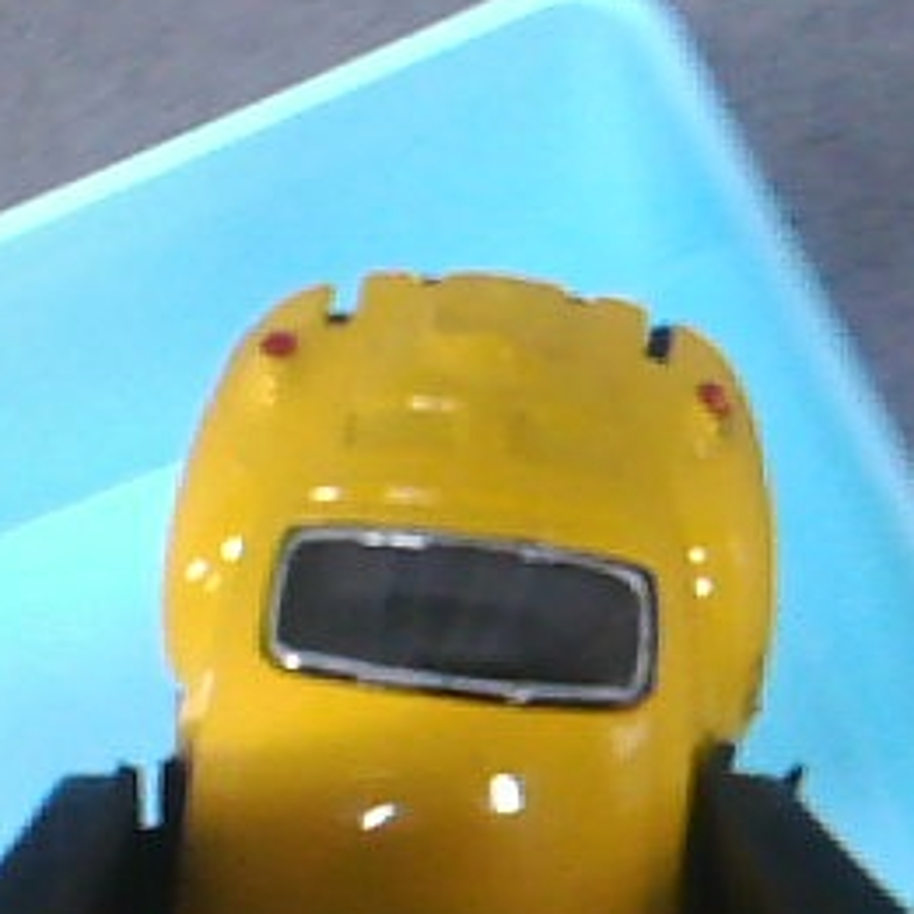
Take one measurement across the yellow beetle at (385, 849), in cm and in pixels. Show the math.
Actual size ≈ 3.3 cm
Opposite edges: (182, 831), (678, 876)
Apparent size = √((678 - 182)² + (876 - 831)²) = 498 px
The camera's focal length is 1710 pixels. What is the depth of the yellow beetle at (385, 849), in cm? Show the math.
Depth = focal length · actual size / apparent size = 1710 · 3.3 / 498 = 11.3 cm
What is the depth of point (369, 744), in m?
0.110
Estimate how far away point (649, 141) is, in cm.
26.1
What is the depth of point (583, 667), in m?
0.111
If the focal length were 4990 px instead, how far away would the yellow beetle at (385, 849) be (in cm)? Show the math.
Depth = focal length · actual size / apparent size = 4990 · 3.3 / 498 = 33.1 cm
